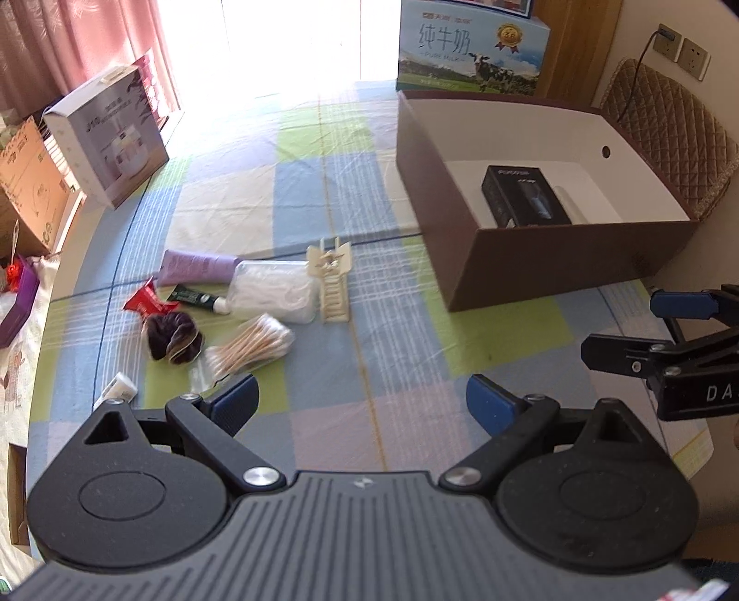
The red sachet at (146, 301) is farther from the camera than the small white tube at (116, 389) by 5 centimeters.
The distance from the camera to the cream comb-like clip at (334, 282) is 32 centimeters.
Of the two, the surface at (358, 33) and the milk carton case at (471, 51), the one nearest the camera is the milk carton case at (471, 51).
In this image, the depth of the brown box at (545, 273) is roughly 30 centimeters.
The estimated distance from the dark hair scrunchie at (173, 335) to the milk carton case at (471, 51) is 65 centimeters.
